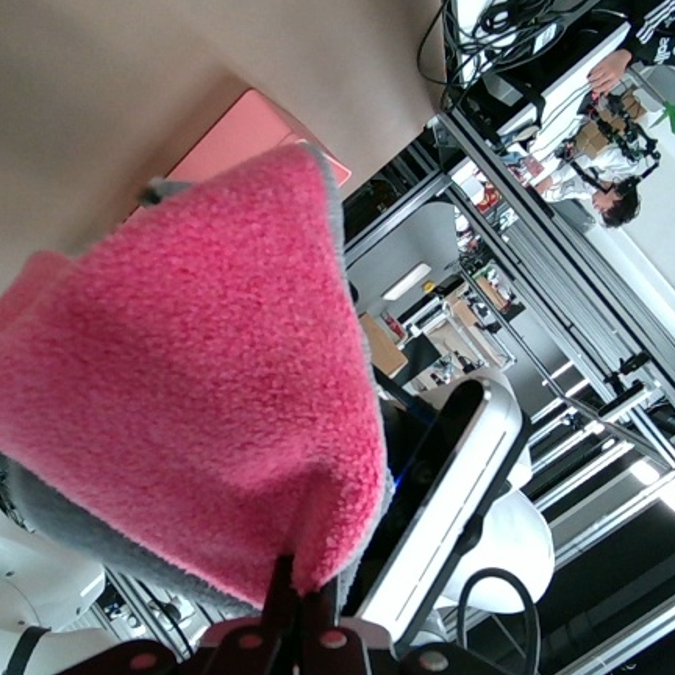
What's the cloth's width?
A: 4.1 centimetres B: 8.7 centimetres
B

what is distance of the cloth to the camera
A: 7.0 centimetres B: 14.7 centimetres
B

